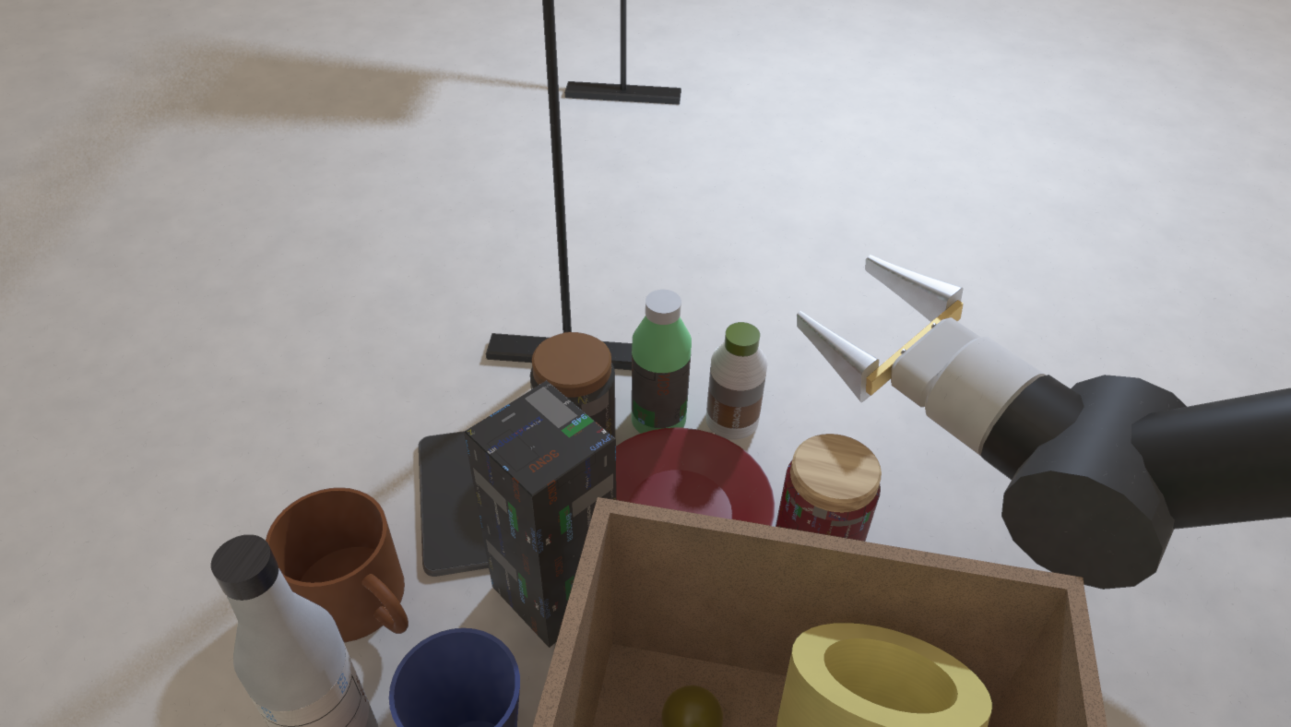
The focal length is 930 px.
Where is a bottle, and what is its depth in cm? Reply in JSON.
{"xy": [287, 645], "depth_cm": 52.6}
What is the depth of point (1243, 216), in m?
1.122
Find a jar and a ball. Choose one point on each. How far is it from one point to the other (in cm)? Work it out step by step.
Jar: at (831, 488), depth ~ 67.1 cm
Ball: at (692, 709), depth ~ 62.9 cm
Gap across the image ~ 17.6 cm
Depth gap = 67.1 - 62.9 = 4.2 cm
Straight-line distance = sqrt(gap across the image**2 + depth gap**2) = sqrt(17.6**2 + 4.2**2) = 18.1 cm
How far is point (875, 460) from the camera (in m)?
0.690
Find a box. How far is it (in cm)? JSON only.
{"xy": [538, 499], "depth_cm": 58.2}
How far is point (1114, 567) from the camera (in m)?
0.597
